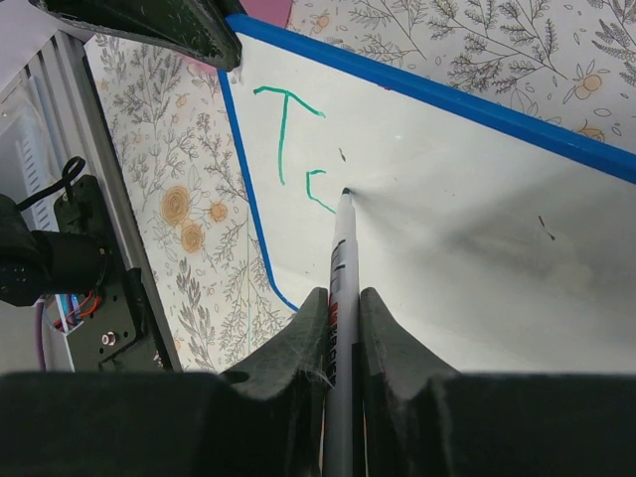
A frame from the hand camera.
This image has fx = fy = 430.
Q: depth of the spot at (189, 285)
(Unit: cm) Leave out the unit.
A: 41.9
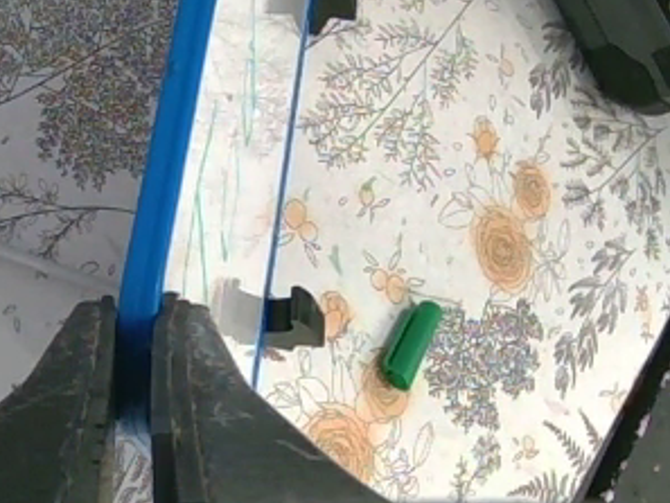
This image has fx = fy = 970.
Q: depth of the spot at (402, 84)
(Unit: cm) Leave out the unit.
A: 46.2
